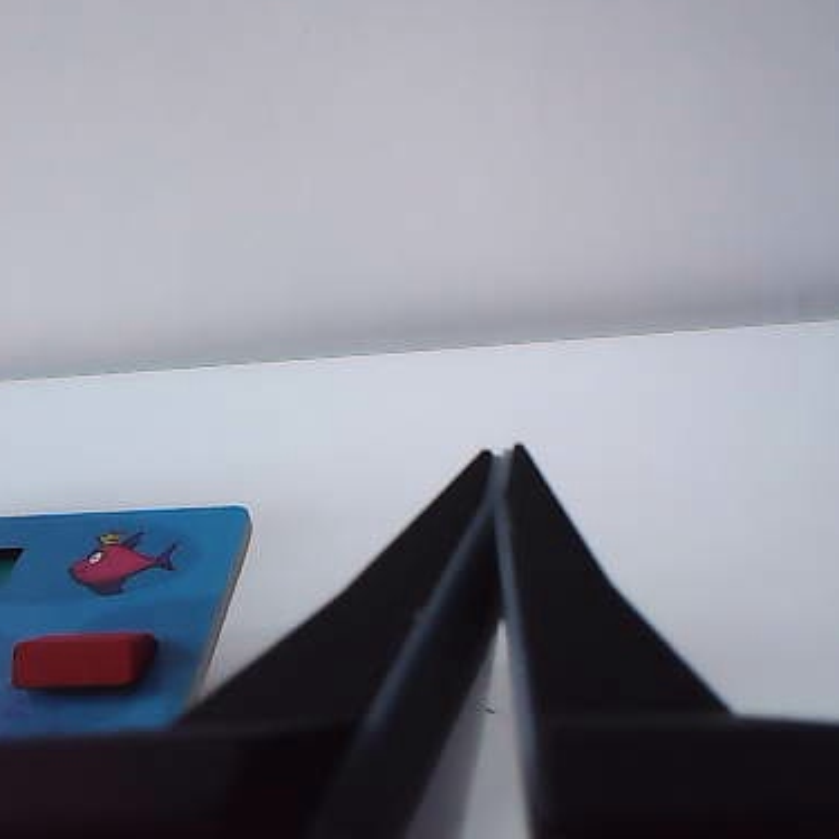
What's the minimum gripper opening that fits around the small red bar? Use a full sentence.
To grasp the small red bar, the gripper must open about 0.014 m.
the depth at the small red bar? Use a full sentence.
Relative to the camera, the small red bar sits at a depth of 0.264 m.
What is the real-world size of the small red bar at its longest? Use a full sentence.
The longest measurement of the small red bar is around 0.036 m.
